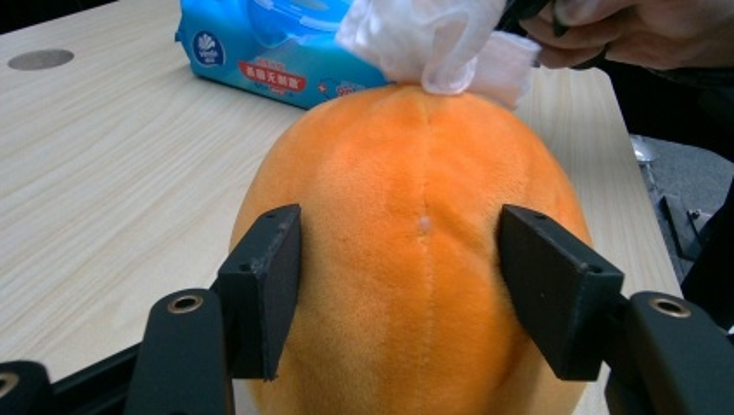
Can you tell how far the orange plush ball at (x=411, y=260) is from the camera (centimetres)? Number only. 8.4
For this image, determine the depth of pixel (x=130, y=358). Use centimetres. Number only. 6.1
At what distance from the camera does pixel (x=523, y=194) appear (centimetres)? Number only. 9.7
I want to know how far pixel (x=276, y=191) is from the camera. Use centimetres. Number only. 11.0
